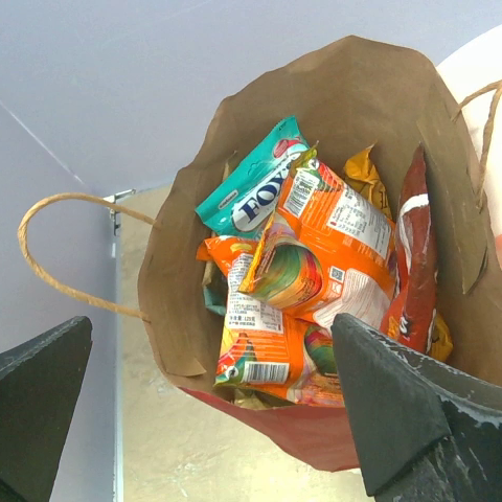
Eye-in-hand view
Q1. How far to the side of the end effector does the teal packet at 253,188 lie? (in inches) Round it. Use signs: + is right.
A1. +1

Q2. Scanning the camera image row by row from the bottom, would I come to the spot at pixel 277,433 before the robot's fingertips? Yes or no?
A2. yes

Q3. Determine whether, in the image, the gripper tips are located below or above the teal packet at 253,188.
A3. below

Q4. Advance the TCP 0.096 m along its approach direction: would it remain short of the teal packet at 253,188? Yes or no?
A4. yes

